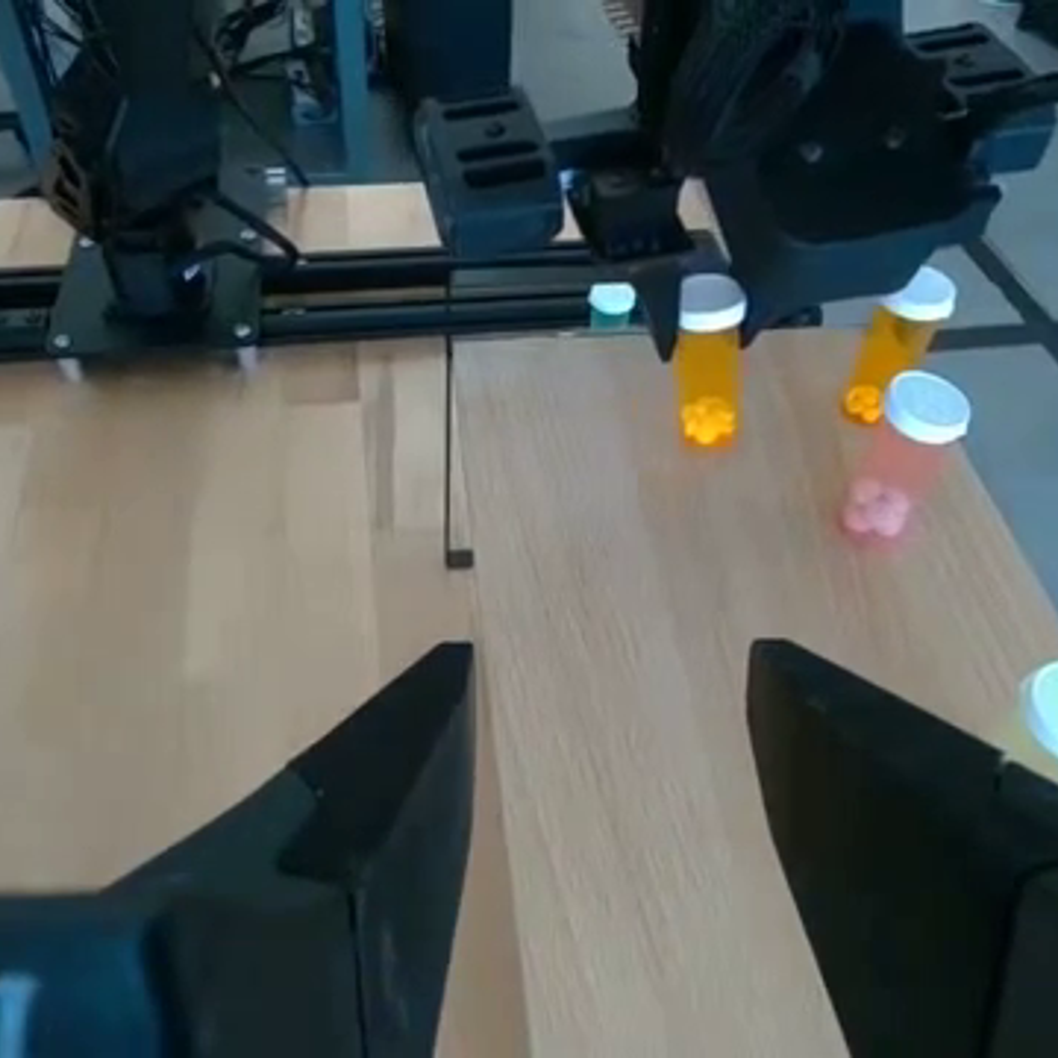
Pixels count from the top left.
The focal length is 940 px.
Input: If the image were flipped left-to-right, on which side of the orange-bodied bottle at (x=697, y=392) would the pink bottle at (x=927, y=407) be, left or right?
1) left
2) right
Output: 1
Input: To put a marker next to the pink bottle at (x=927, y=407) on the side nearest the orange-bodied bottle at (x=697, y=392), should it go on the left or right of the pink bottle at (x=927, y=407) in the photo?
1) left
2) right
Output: 1
